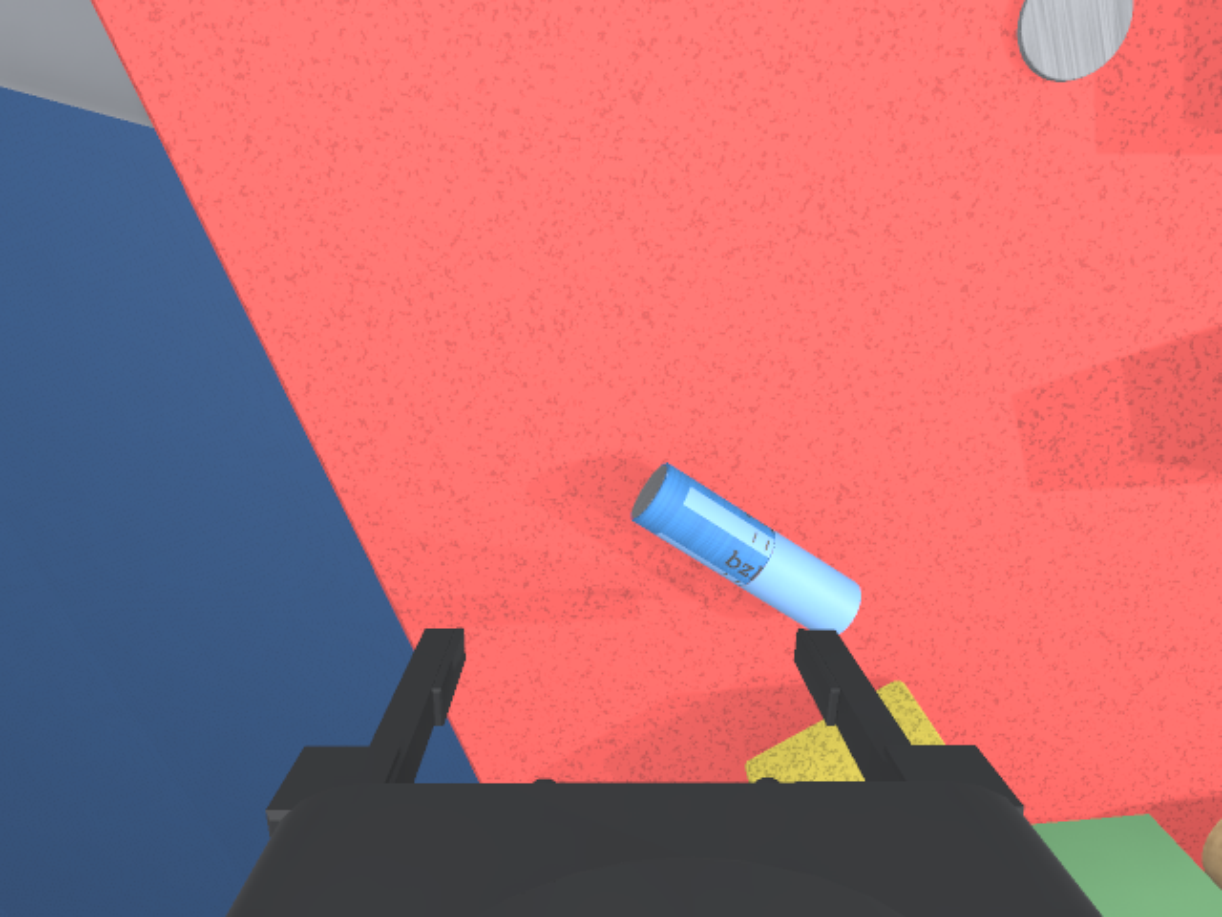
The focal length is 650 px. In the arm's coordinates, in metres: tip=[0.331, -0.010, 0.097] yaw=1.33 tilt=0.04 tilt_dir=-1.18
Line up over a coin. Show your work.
Coin: pixel (1072, 35)
Going straight down, the gripper lands at: (629, 589)
Error right in the image: about 0.096 m
Error up in the image: about 0.144 m
Image right, in the arm's axes = (cos(yaw), sin(yaw)) = (cos(1.33), sin(1.33)) = (0.238, 0.971)
Image up, in the arm's axes = (-sin(yaw), cos(yaw)) = (-0.971, 0.238)
Move = error right * image right + error up * image up = 0.096 * (0.238, 0.971) + 0.144 * (-0.971, 0.238) = (-0.117, 0.127) m
Goal = tip + move = (0.331, -0.010) + (-0.117, 0.127) = (0.214, 0.117) m
Length of the move = sqrt((-0.117)^2 + 0.127^2) = 0.173 m
Lined up already (within 0.02 m)? 0.173 >= 0.02, so no
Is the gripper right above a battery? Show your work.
Battery: pixel (745, 551)
Going straight down, the gripper lands at: (629, 589)
Error right in the image: about 0.030 m
Error up in the image: about 0.022 m
Image right, in the arm's axes = (cos(yaw), sin(yaw)) = (cos(1.33), sin(1.33)) = (0.238, 0.971)
Image up, in the arm's axes = (-sin(yaw), cos(yaw)) = (-0.971, 0.238)
Move = error right * image right + error up * image up = 0.030 * (0.238, 0.971) + 0.022 * (-0.971, 0.238) = (-0.014, 0.034) m
Goal = tip + move = (0.331, -0.010) + (-0.014, 0.034) = (0.317, 0.024) m
Length of the move = sqrt((-0.014)^2 + 0.034^2) = 0.037 m
Lined up (within 0.02 m)? 0.037 >= 0.02, so no
